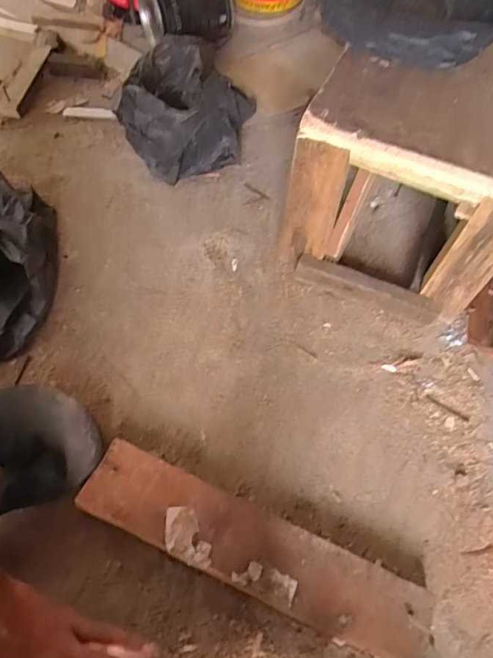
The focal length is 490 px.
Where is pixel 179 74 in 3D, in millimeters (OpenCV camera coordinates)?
(-84, -320, 590)

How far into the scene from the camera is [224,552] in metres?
0.436

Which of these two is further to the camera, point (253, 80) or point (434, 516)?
point (253, 80)

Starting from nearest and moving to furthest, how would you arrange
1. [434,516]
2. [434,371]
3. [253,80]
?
[434,516]
[434,371]
[253,80]

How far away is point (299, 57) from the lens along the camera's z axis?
835 mm

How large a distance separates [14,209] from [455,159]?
0.462 metres

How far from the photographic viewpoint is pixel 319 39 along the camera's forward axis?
824 millimetres

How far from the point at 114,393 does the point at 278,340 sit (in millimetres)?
186

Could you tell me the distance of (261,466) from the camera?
19.59 inches

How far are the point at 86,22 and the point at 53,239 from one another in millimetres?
466

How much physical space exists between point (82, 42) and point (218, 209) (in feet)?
1.440

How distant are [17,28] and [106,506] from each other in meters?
0.797

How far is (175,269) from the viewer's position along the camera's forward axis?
60.2 cm

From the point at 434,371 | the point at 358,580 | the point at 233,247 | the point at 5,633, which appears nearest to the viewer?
the point at 5,633

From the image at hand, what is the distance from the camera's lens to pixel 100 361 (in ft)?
1.782

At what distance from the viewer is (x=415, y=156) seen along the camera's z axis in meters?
0.403

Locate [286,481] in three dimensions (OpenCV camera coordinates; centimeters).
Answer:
(4.0, 14.7, 49.2)

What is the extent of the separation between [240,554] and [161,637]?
9.0 centimetres

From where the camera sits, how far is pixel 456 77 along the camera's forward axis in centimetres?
45.5

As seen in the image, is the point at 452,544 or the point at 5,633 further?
the point at 452,544

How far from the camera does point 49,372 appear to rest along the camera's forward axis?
53.6 centimetres

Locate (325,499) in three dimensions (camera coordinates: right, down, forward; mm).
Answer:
(77, 162, 485)

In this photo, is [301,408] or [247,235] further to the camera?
[247,235]
